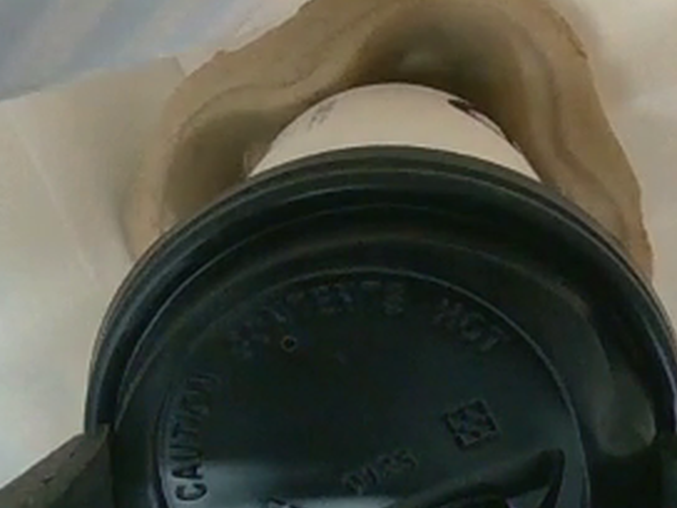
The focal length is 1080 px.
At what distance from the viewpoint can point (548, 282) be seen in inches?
5.28

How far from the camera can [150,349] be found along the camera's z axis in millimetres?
140

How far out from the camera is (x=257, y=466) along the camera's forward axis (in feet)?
0.473

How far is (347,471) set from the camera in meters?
0.144

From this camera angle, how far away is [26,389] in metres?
0.262

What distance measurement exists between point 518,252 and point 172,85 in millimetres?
163

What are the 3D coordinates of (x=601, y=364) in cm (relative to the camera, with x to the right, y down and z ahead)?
(3.4, 1.4, 13.6)

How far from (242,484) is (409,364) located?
0.029 meters

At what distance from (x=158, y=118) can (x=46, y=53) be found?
0.101 feet

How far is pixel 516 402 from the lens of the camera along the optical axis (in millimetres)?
139

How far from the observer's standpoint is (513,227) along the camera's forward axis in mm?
135

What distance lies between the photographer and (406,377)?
0.458 ft

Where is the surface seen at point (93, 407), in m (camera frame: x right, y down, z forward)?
(-0.032, 0.021, 0.145)

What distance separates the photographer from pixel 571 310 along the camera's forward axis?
0.134 m

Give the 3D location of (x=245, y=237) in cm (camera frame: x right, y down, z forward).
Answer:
(-1.2, -0.2, 13.9)

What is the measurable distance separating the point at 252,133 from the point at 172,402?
5.01 inches
